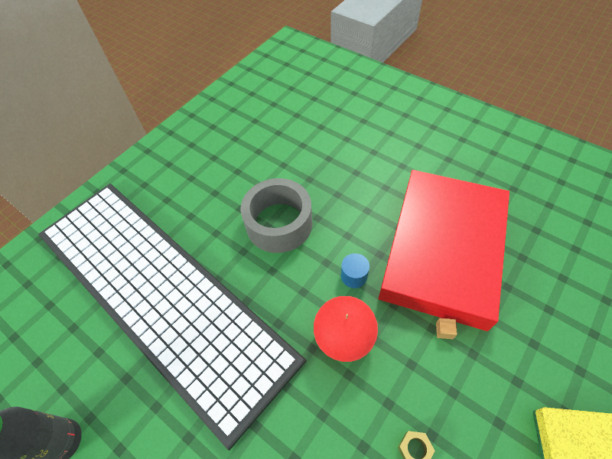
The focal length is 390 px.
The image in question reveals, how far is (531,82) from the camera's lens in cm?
178.1

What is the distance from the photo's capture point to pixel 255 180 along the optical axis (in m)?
0.66

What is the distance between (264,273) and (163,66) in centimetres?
177.4

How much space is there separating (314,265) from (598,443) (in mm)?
373

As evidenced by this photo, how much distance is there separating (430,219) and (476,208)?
2.75 inches

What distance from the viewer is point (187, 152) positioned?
697 mm

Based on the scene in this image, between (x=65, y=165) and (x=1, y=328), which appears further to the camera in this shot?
(x=65, y=165)

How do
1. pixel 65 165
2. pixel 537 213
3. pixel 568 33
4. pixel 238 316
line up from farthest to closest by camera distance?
pixel 568 33
pixel 65 165
pixel 537 213
pixel 238 316

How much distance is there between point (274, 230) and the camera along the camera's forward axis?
54.4 centimetres

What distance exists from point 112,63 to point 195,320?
1959mm

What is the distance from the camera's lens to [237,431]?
44.3cm

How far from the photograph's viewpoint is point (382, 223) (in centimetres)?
59.9

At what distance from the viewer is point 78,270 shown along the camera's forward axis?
0.56 metres

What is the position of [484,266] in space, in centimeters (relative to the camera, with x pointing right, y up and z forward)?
(23.2, -4.8, 51.2)

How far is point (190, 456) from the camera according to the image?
0.44m

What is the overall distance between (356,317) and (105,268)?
362mm

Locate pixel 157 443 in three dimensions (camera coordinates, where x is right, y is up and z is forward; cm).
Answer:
(-17.0, -24.6, 45.3)

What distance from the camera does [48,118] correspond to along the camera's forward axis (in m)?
1.21

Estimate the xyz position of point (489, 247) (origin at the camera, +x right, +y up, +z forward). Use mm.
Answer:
(246, -24, 527)

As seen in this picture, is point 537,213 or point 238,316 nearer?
point 238,316

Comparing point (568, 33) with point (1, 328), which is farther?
point (568, 33)

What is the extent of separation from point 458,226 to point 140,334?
449 millimetres

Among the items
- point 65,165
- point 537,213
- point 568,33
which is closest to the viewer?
point 537,213
